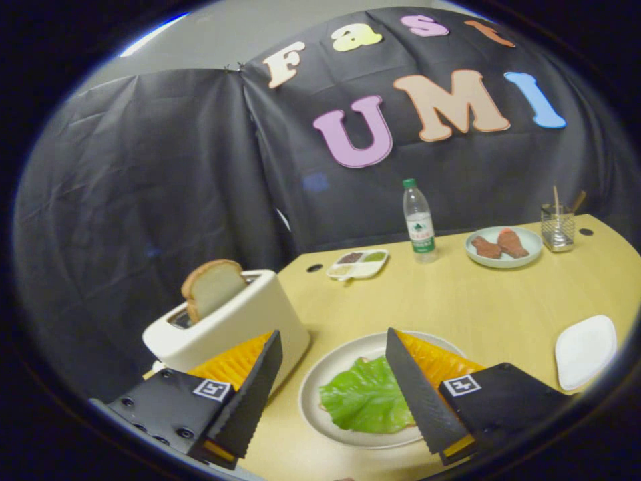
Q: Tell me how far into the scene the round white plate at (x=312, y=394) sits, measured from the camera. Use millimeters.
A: About 227mm from the camera.
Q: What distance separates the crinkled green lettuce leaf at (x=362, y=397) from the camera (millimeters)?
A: Estimated at 191mm.
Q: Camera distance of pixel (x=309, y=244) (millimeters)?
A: 1076mm from the camera.
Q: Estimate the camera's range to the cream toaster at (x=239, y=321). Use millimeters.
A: 241mm, roughly.
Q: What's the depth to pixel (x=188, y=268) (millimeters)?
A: I'd say 708mm.
